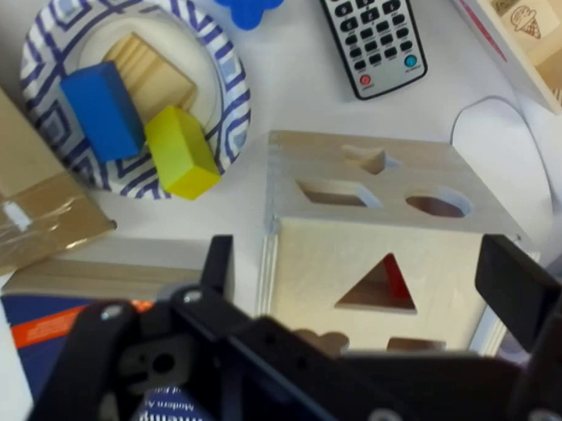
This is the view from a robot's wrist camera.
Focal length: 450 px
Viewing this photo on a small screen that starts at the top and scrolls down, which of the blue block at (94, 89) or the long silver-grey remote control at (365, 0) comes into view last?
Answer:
The blue block.
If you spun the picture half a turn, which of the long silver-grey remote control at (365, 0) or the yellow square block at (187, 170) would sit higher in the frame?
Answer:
The yellow square block.
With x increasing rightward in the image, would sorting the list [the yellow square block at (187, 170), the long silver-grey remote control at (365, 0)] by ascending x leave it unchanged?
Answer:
Yes.
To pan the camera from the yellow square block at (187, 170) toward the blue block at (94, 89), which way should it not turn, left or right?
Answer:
Right.
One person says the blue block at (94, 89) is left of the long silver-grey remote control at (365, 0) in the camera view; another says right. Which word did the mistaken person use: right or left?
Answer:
Right.
